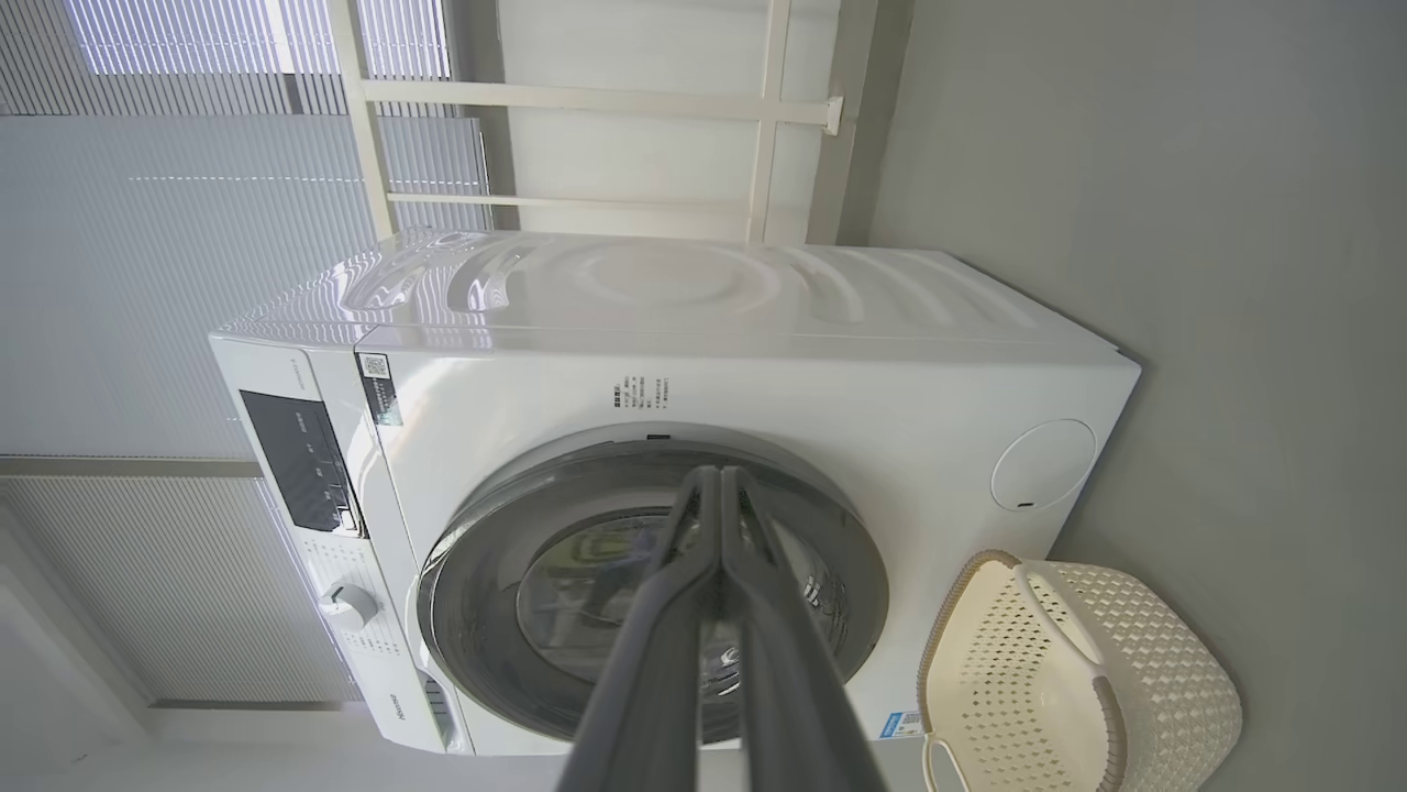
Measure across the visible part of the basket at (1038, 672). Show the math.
Real size ~ 28.3 cm
Edge pixels: (919, 672), (1225, 672)
Size in pixels = 1225 - 919 = 306 px
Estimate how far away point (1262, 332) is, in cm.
37.6
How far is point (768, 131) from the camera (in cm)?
103.5
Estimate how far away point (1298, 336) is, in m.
0.350
